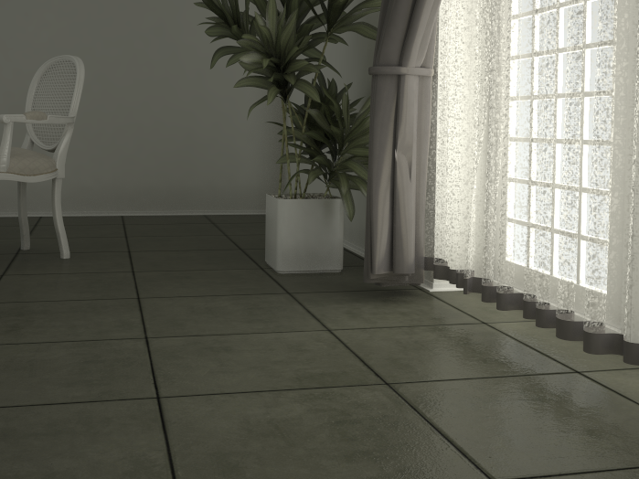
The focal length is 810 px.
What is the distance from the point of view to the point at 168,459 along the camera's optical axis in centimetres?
174

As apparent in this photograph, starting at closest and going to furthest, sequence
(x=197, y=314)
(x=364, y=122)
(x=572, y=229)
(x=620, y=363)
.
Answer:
1. (x=572, y=229)
2. (x=620, y=363)
3. (x=197, y=314)
4. (x=364, y=122)

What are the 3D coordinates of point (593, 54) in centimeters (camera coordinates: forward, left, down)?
(225, -77, -52)

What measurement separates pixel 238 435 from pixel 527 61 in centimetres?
154

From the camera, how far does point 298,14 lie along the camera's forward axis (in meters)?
4.06

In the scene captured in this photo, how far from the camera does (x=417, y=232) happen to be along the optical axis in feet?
11.0

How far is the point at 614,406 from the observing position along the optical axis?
7.02 feet

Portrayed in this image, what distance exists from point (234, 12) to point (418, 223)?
1362mm

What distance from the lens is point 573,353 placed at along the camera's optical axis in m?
2.62

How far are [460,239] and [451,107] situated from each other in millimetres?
525

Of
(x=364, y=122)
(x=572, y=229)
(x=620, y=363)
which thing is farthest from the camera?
(x=364, y=122)

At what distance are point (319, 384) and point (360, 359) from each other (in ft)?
0.89

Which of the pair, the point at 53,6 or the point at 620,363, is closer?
the point at 620,363

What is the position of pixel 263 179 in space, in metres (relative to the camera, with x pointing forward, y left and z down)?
(6.34, 0.44, -0.47)

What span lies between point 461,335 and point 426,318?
24 cm

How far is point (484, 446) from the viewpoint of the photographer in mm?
1856

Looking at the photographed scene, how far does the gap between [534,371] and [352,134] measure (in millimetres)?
1650

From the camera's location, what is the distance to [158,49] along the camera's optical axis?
19.6 feet

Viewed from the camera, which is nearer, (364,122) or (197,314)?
(197,314)

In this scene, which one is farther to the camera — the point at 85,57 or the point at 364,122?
the point at 85,57

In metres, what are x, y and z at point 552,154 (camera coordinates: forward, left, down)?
(2.43, -0.70, -0.25)

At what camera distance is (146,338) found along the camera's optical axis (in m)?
2.66

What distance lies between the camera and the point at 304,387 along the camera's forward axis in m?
2.22
